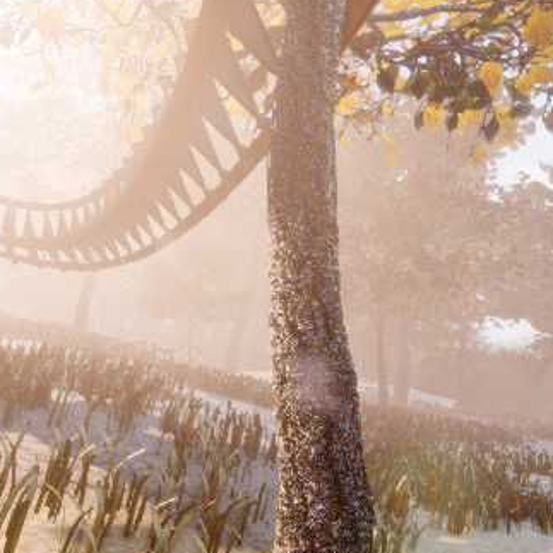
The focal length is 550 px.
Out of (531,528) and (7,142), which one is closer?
(531,528)

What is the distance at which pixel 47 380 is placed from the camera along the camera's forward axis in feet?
41.5

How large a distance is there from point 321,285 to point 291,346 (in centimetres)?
54

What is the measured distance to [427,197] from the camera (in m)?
45.5

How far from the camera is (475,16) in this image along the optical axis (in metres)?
12.1

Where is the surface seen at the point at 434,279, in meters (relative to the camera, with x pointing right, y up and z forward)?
(12.17, -0.35, 44.37)

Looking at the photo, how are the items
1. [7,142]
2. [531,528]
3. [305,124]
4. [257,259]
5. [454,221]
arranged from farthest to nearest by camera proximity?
[257,259]
[454,221]
[7,142]
[531,528]
[305,124]

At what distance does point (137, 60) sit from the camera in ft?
41.1

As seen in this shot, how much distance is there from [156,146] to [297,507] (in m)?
7.25

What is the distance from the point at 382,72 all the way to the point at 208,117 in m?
3.10

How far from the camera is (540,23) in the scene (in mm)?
8452

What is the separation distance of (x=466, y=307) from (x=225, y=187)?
65754 millimetres

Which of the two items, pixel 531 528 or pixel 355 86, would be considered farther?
pixel 531 528

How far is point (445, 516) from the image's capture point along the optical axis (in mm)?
14049

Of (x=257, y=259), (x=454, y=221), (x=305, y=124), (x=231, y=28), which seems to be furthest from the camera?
(x=257, y=259)

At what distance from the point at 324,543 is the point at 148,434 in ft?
32.7

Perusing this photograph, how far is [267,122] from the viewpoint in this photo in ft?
24.6

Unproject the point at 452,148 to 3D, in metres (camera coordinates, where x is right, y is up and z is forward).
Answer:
(15.06, 11.06, 49.82)

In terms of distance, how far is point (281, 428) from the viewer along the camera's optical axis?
4163 millimetres

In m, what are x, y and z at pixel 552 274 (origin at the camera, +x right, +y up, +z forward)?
(27.00, 0.04, 57.00)

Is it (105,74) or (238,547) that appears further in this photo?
(105,74)

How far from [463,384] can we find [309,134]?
7922 centimetres

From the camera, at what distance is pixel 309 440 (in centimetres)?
399
